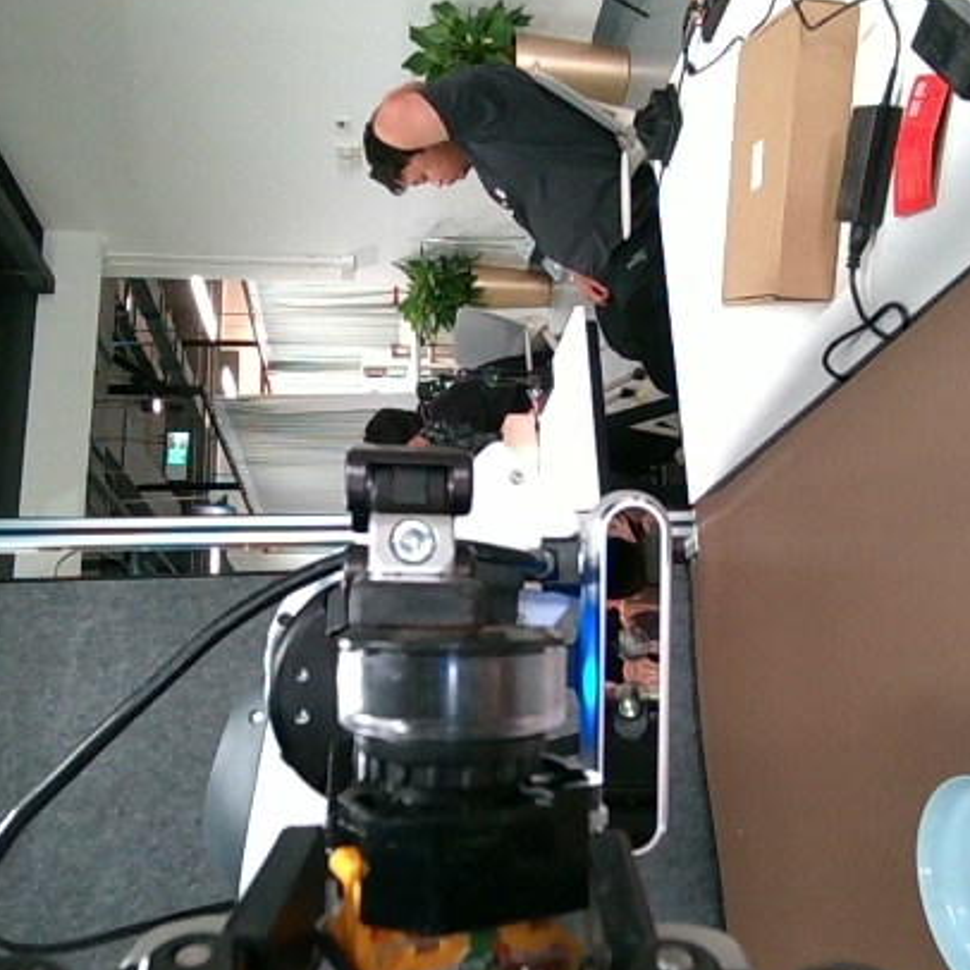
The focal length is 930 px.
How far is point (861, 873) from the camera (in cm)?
93.9
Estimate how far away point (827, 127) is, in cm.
93.6
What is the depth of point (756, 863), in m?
1.192
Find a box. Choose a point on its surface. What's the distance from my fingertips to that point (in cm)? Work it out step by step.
Where the fingertips would meet: at (461, 883), depth ≈ 16.4 cm
Box: at (794, 70), depth ≈ 93.1 cm
Ahead = object depth - fingertip depth = 93.1 - 16.4 = 76.7 cm
Right of the fingertips ≈ 28.7 cm
Down from the fingertips ≈ -54.3 cm
Distance = √(ahead² + right² + down²) = √(76.7² + 28.7² + (-54.3)²) = 98.3 cm
